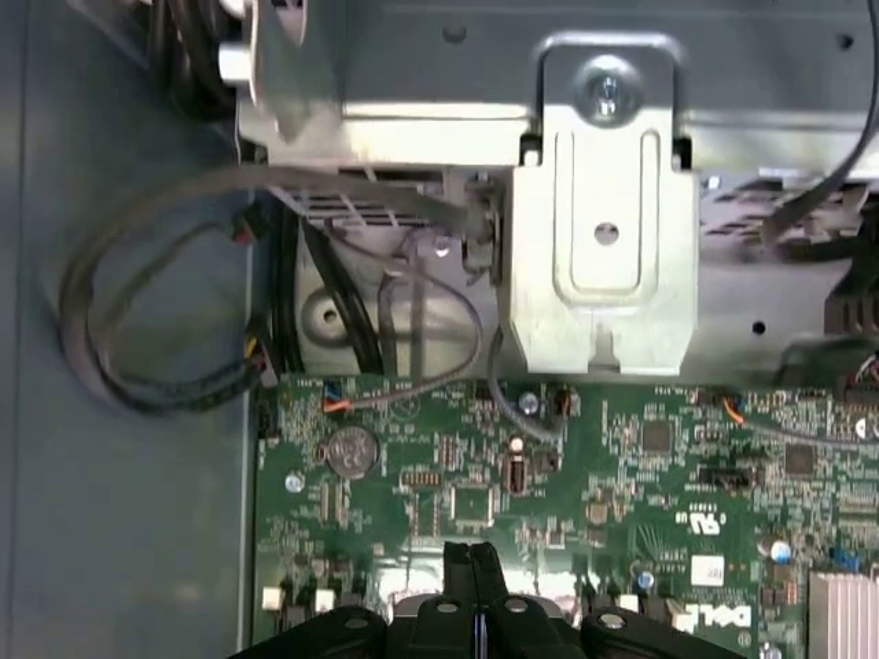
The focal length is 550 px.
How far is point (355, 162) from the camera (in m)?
0.144
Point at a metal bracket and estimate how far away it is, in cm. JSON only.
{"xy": [602, 247], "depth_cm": 13.8}
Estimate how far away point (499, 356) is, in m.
0.227
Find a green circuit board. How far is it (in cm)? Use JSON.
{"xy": [657, 500], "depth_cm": 21.8}
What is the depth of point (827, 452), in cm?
21.7
